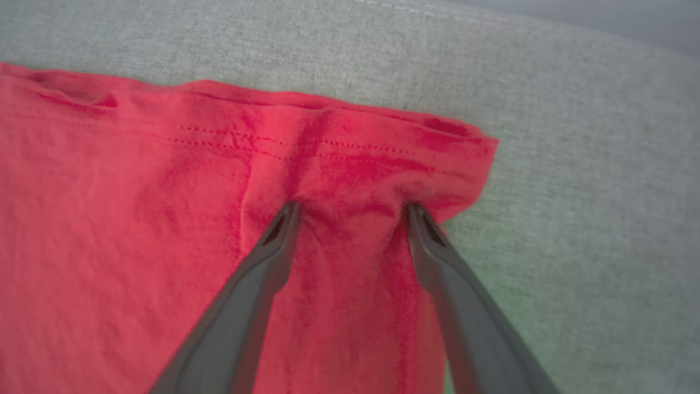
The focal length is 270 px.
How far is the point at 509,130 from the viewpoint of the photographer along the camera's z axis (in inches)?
4.46

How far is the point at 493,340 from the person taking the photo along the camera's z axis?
0.194ft

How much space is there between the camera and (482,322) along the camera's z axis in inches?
2.45

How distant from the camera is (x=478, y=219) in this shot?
10.0 centimetres

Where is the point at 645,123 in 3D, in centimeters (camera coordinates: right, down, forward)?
(12.9, -3.1, 10.9)

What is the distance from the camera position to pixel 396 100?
11.9 centimetres

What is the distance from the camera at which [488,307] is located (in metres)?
0.065

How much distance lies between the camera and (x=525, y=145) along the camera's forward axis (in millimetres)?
113

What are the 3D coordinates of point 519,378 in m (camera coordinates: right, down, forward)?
(0.035, 0.038, 0.054)

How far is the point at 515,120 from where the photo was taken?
0.370ft

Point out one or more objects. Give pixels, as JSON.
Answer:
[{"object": "hem", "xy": [327, 122]}]
